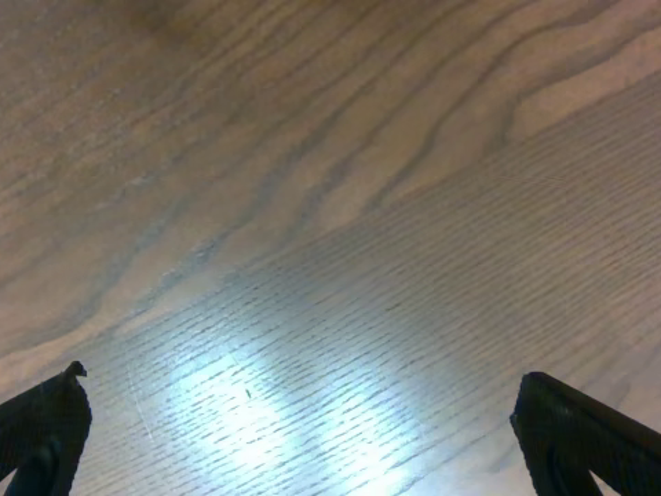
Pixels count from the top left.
Q: Give me the depth of point (157, 310).
a: 14 inches
b: 9 inches
A: b
Q: So how far away from us is point (245, 113) in this picture?
a: 2 inches
b: 1 inch
c: 8 inches
d: 4 inches
A: c
Q: the depth at point (139, 409)?
a: 4 inches
b: 9 inches
A: b
Q: please estimate depth for point (393, 159)
a: 12 inches
b: 6 inches
c: 18 inches
d: 9 inches
A: d
Q: What is the depth value of point (294, 350)?
a: 16 inches
b: 9 inches
A: b
Q: Report the depth value at point (123, 172).
a: 8 inches
b: 17 inches
A: a
Q: Camera distance of point (398, 116)?
a: 12 inches
b: 25 inches
c: 17 inches
d: 8 inches
A: d
